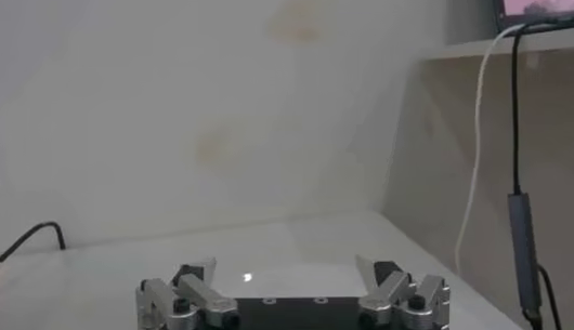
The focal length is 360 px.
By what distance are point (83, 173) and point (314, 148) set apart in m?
0.367

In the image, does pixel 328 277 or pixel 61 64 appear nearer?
pixel 328 277

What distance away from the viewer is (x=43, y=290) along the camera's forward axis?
0.432m

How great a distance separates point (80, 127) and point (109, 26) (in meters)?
0.153

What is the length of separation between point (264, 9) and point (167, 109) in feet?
0.692

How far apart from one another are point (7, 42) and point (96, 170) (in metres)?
0.211

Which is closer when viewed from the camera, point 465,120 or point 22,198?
point 22,198

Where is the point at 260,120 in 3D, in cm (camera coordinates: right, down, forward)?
(-4.3, -7.0, 57.3)

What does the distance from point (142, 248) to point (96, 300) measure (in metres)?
0.128

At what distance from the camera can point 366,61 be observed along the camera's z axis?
23.25 inches

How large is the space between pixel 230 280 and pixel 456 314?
0.817 ft

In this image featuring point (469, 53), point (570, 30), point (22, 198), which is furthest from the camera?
point (22, 198)

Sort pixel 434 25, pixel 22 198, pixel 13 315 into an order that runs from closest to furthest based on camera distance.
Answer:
pixel 13 315 → pixel 22 198 → pixel 434 25

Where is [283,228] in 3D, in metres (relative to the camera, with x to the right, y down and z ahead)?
(-0.007, 0.102, 0.568)

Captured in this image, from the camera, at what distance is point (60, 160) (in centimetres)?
52.6

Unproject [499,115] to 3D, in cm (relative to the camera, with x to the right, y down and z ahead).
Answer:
(36.8, -8.5, 63.7)

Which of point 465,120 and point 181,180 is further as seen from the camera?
point 465,120

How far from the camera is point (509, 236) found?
2.286 ft

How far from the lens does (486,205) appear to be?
0.680m

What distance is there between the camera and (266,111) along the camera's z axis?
573mm

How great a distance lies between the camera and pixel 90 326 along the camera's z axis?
14.30 inches

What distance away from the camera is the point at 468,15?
0.614 meters

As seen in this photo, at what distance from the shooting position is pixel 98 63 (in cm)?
51.2
